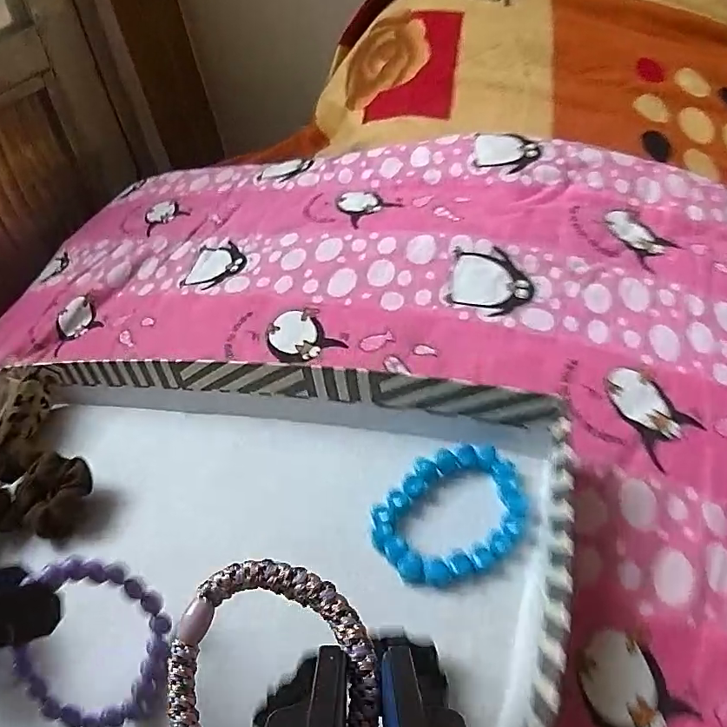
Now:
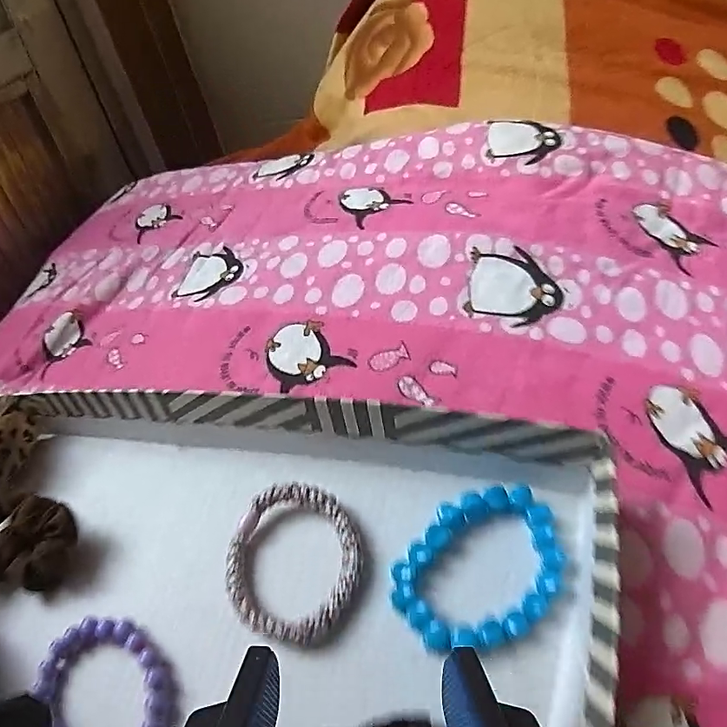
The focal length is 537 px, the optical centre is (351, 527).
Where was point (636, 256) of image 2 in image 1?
[604, 256]
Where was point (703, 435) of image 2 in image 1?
[659, 411]
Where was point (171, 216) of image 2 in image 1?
[179, 212]
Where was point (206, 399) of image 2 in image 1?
[214, 367]
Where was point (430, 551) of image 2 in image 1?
[406, 498]
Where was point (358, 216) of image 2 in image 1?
[353, 217]
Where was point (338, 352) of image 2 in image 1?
[331, 335]
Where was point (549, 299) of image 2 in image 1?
[522, 292]
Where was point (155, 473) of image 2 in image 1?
[164, 436]
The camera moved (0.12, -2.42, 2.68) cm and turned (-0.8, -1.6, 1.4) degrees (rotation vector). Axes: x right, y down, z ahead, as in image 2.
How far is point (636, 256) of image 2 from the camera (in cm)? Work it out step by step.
Match in image 1: (604, 256)
Lens distortion: too large to triangulate
Depth by eye ≈ 23.9 cm
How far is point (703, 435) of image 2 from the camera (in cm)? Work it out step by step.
Match in image 1: (659, 411)
Lens distortion: too large to triangulate
Depth by eye ≈ 19.7 cm
